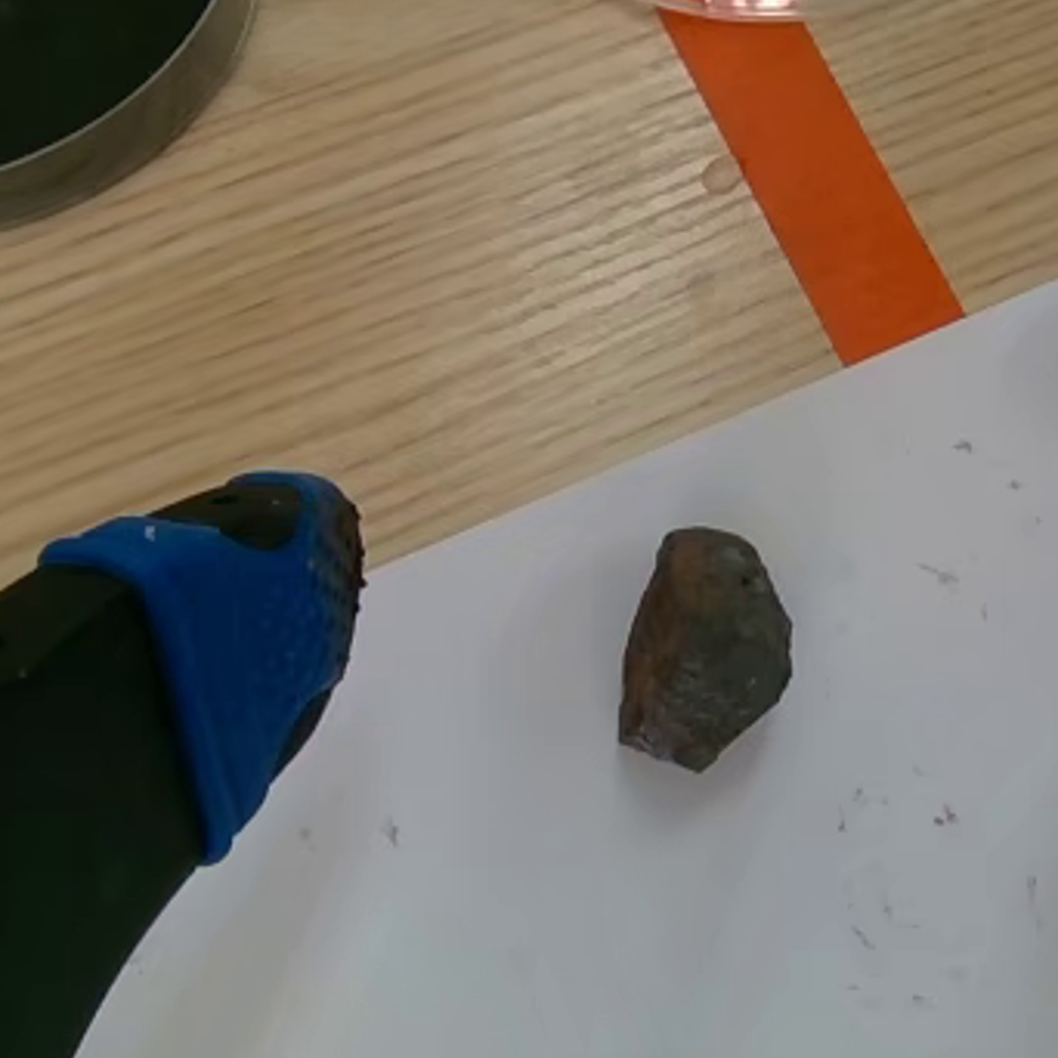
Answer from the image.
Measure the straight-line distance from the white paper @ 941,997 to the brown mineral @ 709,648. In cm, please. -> 5.4 centimeters.
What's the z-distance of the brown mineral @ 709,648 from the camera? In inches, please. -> 5.2 inches.
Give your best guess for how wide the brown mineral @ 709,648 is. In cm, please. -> 2.0 centimeters.
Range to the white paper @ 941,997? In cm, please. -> 14.7 centimeters.
